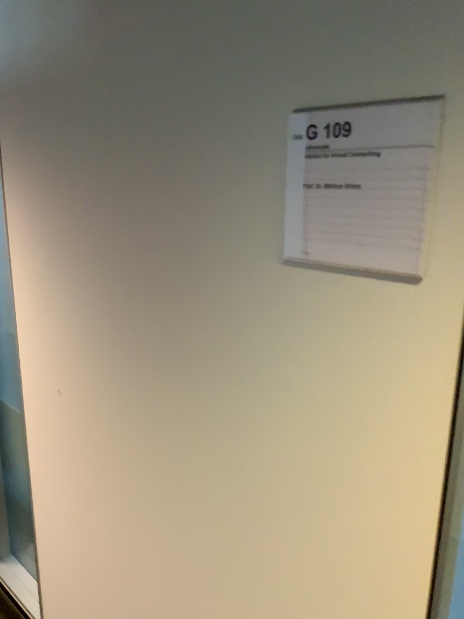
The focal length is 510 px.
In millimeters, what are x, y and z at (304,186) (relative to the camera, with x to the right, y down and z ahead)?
(106, -168, 737)

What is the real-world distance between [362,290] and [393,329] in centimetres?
7

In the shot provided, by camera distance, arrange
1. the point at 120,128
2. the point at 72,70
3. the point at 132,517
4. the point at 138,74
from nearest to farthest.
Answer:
the point at 138,74 → the point at 120,128 → the point at 72,70 → the point at 132,517

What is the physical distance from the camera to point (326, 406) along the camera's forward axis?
778 millimetres

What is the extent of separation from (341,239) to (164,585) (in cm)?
94

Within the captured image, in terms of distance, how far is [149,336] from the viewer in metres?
1.07

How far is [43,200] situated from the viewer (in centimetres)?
129

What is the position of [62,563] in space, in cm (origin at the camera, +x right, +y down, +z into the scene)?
(-51, 80, 156)

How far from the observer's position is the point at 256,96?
77cm

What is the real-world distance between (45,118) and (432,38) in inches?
36.4

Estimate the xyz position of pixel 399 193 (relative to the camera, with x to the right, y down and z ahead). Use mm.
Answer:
(210, -137, 639)

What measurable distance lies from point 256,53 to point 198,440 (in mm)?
696

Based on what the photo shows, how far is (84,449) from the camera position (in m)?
1.35

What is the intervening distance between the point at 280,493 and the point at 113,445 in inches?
20.5

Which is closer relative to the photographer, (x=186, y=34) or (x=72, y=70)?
(x=186, y=34)

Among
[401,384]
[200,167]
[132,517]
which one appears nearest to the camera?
[401,384]

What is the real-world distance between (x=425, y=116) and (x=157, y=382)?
2.36 feet

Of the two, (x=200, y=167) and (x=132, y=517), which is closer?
(x=200, y=167)

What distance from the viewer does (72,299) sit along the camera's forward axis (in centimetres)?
126

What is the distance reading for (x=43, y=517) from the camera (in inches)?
63.3

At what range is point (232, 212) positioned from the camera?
0.85m

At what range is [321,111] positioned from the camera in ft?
2.29

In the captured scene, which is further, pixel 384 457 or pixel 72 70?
pixel 72 70
